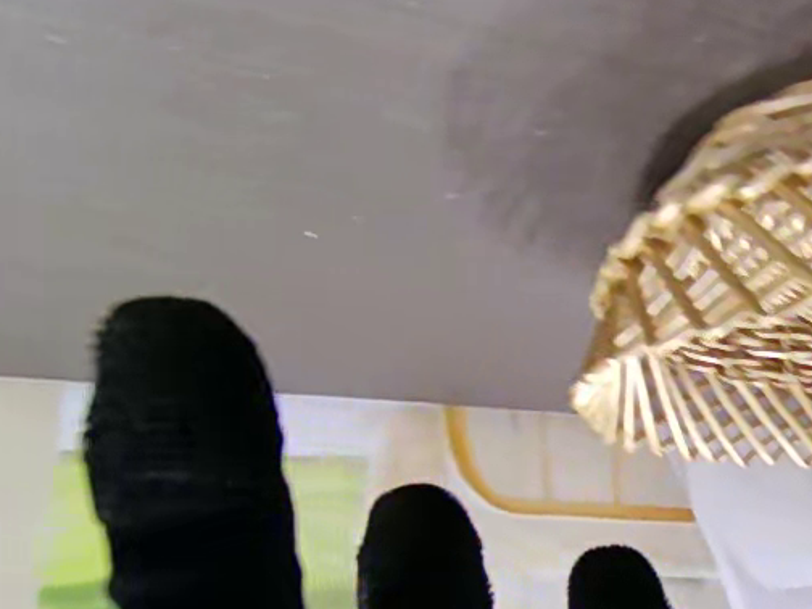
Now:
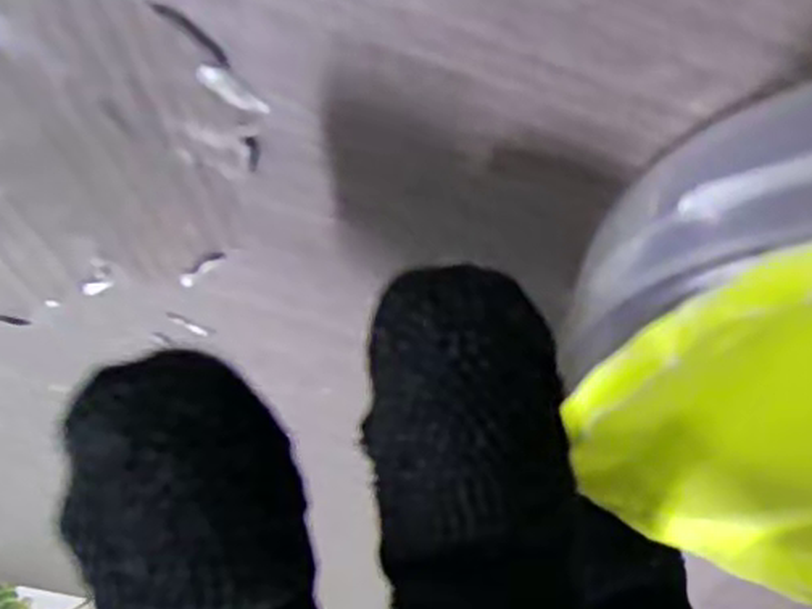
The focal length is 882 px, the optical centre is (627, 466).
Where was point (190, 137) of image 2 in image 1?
out of view
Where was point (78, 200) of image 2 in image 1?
out of view
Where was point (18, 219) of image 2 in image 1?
out of view
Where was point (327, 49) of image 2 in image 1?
out of view
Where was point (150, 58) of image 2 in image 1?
out of view
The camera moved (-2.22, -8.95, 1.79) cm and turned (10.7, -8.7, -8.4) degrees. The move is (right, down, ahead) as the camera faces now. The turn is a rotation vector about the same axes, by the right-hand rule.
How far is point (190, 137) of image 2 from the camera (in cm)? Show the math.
Match in image 1: out of view, so can't triangulate
Depth by eye ≈ 8.7 cm
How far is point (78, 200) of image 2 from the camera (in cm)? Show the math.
Match in image 1: out of view, so can't triangulate
Depth by eye ≈ 10.0 cm
